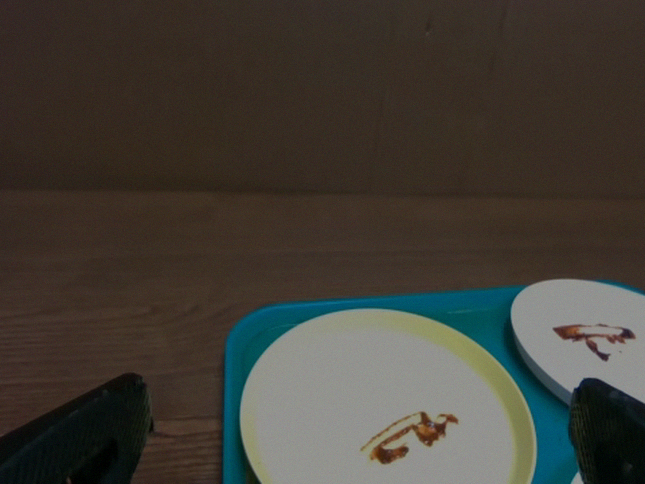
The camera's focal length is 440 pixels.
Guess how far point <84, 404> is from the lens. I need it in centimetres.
Roughly 7.9 centimetres.

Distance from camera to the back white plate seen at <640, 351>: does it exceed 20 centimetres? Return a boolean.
true

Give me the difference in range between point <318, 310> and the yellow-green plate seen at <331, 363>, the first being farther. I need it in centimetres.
5.1 centimetres farther.

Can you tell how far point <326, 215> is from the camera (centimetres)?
The depth is 56.5 centimetres.

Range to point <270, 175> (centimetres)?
61.0 centimetres or so.

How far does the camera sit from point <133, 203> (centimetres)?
The depth is 56.5 centimetres.

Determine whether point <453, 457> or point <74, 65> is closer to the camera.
Point <453, 457> is closer.

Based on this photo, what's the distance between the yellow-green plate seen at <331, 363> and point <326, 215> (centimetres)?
~27.1 centimetres

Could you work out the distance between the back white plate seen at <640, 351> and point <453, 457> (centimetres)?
Looks like 21.6 centimetres.

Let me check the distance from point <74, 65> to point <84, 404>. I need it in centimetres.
It comes to 55.9 centimetres.

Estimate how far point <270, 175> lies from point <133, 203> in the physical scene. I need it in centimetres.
That's roughly 17.6 centimetres.

